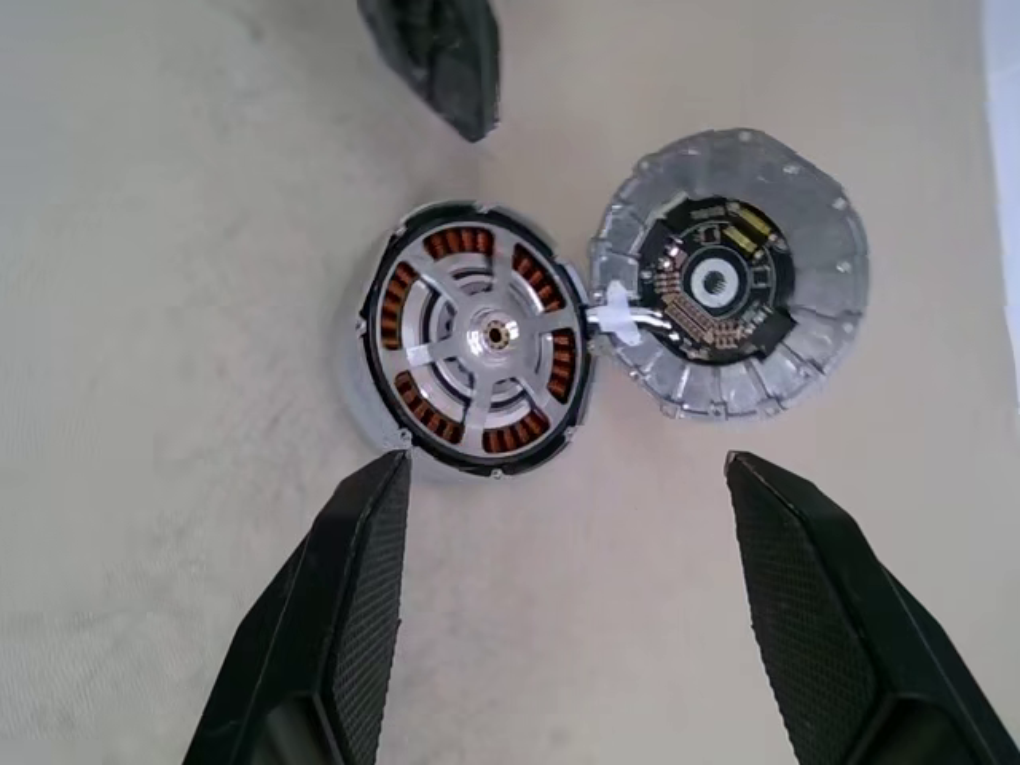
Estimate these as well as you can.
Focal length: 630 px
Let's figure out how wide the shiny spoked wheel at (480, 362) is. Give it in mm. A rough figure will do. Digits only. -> 73
